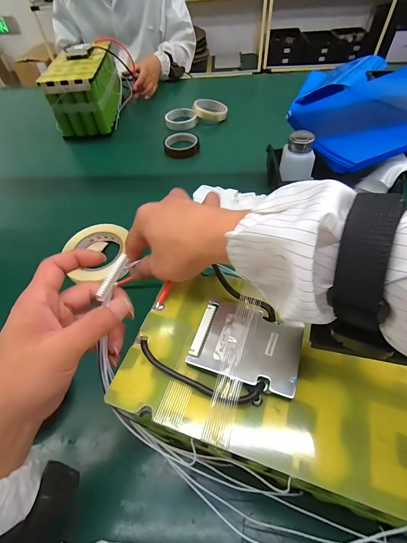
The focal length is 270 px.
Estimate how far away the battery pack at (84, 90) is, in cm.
76.6
